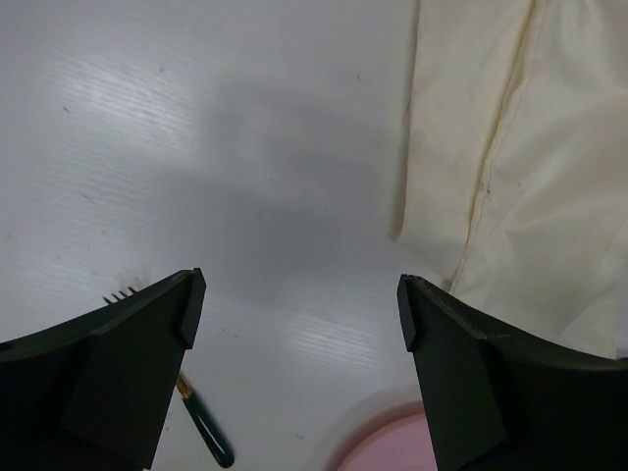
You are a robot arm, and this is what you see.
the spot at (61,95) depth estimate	23 centimeters
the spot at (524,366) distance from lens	7 centimeters
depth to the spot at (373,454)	37 centimeters
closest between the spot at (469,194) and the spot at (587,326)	the spot at (469,194)
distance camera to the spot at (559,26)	29 centimeters
